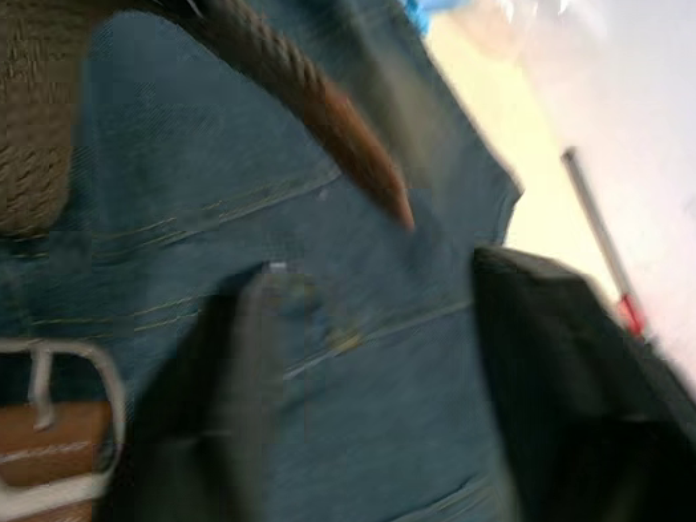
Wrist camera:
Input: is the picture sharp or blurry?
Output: quite blurry, with motion blur
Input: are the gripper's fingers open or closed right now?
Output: they're open, with a wide gap between them.
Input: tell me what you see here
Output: a blurry close-up of dark blue denim with visible seams, a woven brown strap with a reddish-brown tip lying over it, a brown and whitish item at the lower left, and dark gripper fingers in front.
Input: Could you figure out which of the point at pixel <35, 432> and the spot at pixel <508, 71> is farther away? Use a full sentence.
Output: Ranking the point at pixel <35, 432> and the spot at pixel <508, 71> by depth, the farther comes out as the spot at pixel <508, 71>.
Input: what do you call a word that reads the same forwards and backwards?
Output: it's called a palindrome.
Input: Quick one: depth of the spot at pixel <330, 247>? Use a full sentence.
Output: Looking through the camera, the spot at pixel <330, 247> is about 25.2 cm away.
